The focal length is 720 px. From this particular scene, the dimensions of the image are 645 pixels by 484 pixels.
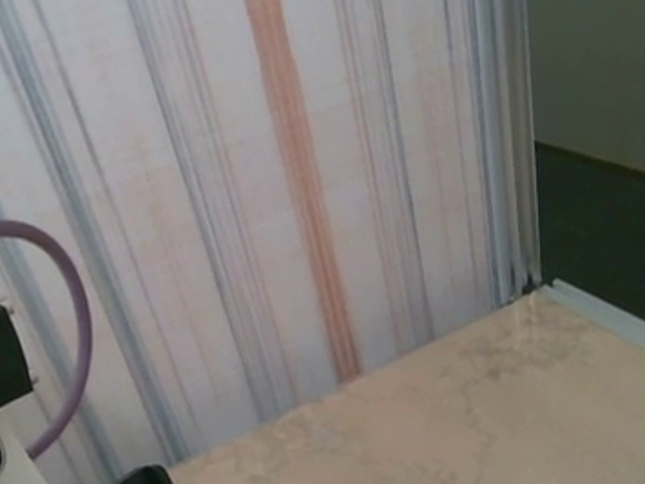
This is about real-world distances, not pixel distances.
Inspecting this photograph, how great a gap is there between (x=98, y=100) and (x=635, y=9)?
2417 millimetres

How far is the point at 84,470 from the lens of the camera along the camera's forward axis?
73.3 centimetres

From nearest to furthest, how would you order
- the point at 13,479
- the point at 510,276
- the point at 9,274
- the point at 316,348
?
1. the point at 13,479
2. the point at 9,274
3. the point at 316,348
4. the point at 510,276

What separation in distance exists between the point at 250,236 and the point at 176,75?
179 millimetres

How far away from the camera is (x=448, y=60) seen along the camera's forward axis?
786mm

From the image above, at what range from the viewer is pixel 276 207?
0.749m

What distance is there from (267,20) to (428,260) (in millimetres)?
338

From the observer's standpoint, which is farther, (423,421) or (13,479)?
(423,421)

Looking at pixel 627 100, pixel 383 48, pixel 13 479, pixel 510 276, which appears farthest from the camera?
pixel 627 100

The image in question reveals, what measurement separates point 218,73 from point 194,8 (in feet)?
0.198

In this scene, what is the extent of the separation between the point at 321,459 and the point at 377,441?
0.189ft

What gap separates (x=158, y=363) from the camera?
2.424ft

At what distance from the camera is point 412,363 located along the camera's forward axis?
785mm

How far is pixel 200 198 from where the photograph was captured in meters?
0.707

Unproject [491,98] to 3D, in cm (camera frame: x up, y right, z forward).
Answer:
(15.5, 18.4, 81.0)

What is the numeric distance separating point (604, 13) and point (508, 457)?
246.6 cm

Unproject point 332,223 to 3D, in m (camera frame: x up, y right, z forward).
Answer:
(0.018, 0.010, 0.786)

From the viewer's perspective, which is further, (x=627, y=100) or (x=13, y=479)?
(x=627, y=100)

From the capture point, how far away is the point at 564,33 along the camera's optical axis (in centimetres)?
293.3

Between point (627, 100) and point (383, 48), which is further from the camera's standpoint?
point (627, 100)

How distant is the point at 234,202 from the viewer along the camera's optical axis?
72.6 cm

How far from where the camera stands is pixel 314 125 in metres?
0.741

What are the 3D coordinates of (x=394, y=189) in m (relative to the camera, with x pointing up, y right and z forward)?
(0.057, 0.078, 0.808)
